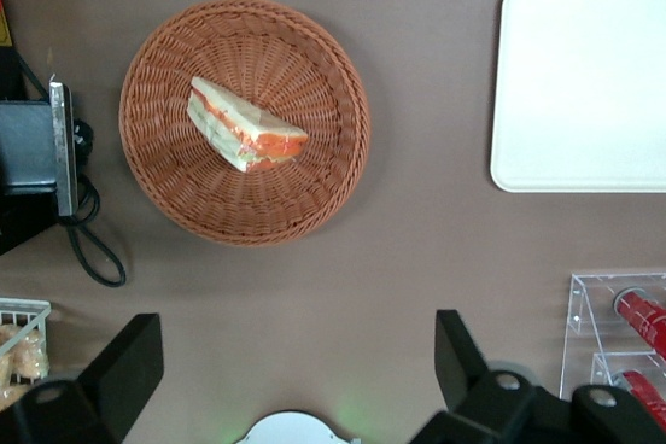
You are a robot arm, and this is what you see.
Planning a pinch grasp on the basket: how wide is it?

290mm

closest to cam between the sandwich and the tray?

the sandwich

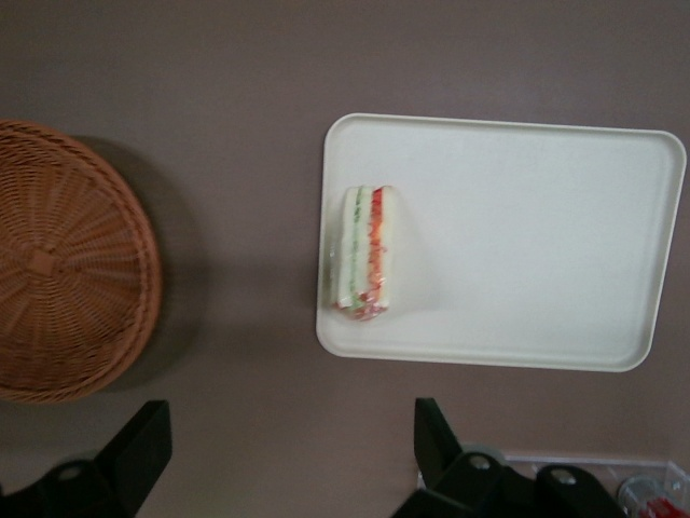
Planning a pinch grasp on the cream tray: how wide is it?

272mm

